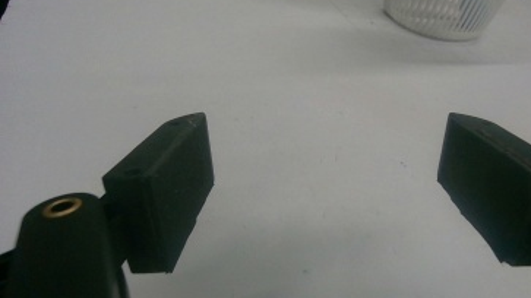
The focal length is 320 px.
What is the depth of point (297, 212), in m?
0.16
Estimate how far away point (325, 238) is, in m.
0.15
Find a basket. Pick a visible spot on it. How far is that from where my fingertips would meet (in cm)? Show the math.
Where the fingertips would meet: at (324, 139), depth ≈ 10.8 cm
Basket: at (446, 5), depth ≈ 31.6 cm
Forward = object depth - fingertip depth = 31.6 - 10.8 = 20.8 cm
Right of the fingertips ≈ 13.2 cm
Down from the fingertips ≈ -14.4 cm
Total distance = √(forward² + right² + down²) = √(20.8² + 13.2² + (-14.4)²) = 28.5 cm
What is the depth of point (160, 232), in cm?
7.3
